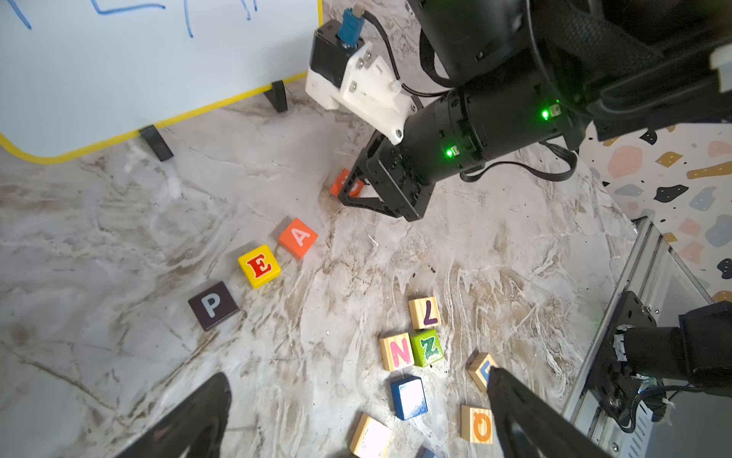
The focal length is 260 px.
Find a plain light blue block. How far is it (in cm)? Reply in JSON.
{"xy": [408, 390], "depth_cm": 25.5}
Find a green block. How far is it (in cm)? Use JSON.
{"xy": [425, 342], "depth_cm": 27.0}
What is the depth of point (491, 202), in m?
0.39
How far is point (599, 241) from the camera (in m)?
0.46
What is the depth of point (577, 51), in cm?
12.1
